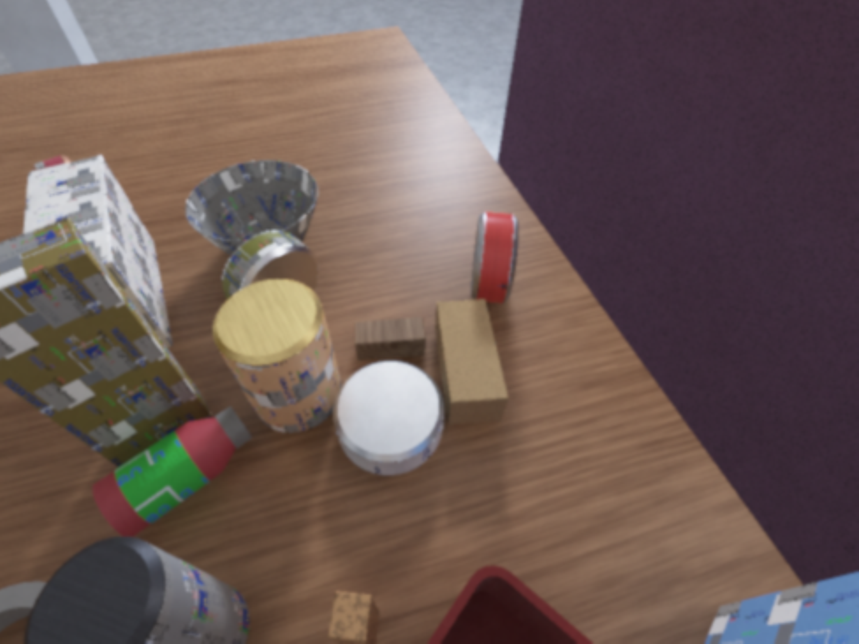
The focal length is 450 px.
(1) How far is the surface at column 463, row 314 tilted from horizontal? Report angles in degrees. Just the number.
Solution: 0
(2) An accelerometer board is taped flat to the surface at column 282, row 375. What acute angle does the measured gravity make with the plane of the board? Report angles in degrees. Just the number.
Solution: 0
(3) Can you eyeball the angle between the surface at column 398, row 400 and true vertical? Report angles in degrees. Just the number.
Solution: 90
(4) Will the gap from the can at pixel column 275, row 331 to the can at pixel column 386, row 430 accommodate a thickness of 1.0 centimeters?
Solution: No
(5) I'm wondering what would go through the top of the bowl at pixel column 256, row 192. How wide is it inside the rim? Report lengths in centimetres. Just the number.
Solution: 13.0
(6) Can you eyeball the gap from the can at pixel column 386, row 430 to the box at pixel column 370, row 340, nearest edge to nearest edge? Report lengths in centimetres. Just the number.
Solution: 2.2
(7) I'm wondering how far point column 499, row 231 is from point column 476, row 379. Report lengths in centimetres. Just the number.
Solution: 13.3
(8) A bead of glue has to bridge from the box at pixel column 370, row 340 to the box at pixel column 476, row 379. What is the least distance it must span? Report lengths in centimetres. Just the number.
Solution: 1.2
